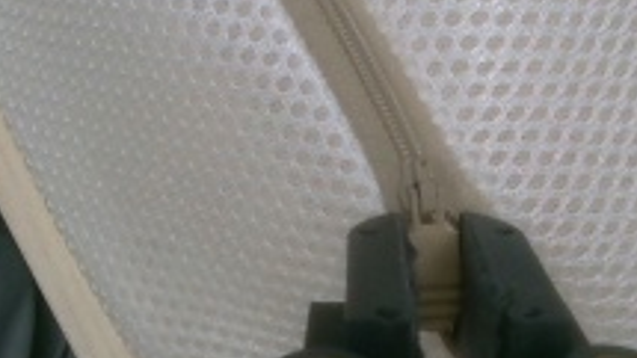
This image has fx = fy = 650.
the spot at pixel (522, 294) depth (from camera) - 3.1 in
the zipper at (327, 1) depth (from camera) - 5.0 in
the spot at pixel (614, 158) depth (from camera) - 5.0 in
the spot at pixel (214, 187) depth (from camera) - 5.0 in
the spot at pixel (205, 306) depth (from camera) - 5.3 in
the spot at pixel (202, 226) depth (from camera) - 5.2 in
